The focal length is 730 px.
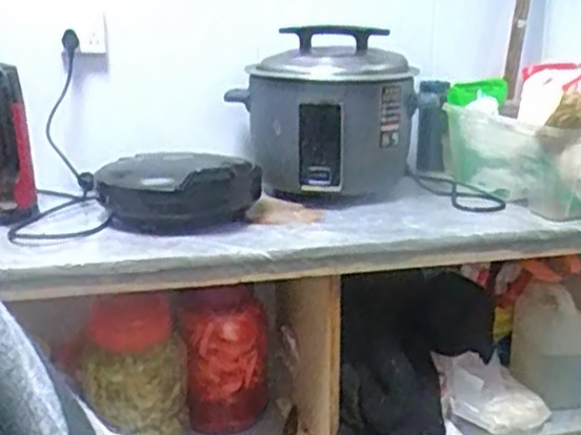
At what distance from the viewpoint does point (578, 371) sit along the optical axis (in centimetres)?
139.1

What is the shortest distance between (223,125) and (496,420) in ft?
2.55

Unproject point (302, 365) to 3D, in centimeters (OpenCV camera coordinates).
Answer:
(2.3, 27.6, 136.6)

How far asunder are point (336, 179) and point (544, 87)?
1.574 ft

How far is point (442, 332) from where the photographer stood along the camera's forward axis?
137.2 cm

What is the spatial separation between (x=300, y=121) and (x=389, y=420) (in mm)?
539

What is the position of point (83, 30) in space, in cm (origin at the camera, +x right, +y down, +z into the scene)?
(-40.1, -36.2, 142.6)

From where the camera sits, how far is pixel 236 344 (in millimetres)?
1309

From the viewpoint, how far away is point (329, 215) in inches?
49.41

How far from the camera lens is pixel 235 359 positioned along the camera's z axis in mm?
1307

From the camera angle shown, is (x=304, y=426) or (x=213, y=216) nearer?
(x=213, y=216)

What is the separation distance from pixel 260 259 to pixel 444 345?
46.3 centimetres

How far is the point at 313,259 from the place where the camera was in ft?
3.62

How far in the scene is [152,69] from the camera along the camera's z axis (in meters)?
1.68

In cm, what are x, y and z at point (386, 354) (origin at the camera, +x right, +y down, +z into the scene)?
(16.3, 23.3, 123.8)

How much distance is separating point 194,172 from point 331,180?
275mm

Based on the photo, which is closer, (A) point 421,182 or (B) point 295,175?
(B) point 295,175

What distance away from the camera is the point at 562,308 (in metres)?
1.39

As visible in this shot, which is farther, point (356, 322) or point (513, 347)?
point (513, 347)

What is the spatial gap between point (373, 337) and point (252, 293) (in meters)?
0.25

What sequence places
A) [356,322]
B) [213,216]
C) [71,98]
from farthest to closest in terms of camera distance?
1. [71,98]
2. [356,322]
3. [213,216]

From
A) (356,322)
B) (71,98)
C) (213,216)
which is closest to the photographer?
(213,216)

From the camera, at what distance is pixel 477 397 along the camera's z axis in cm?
134.2
